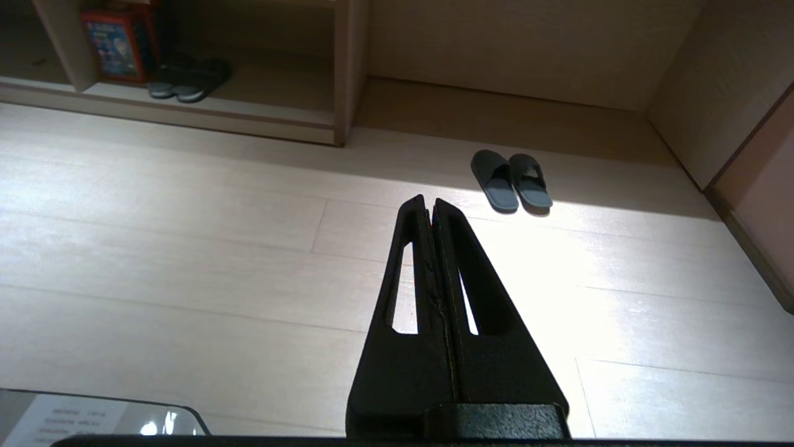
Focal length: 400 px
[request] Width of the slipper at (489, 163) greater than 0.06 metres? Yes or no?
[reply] yes
